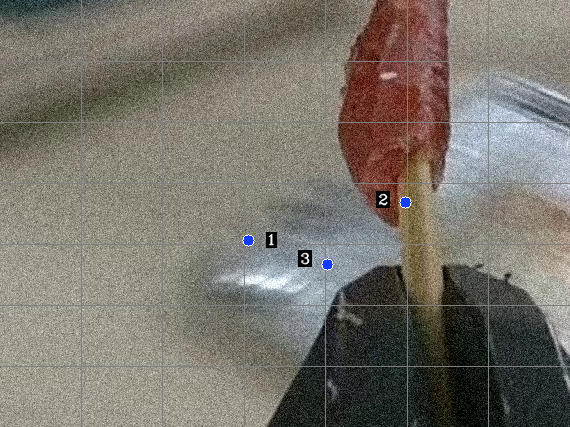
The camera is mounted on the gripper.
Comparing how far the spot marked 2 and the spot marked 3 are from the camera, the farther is the spot marked 3.
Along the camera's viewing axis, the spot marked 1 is 27.6 centimeters out.
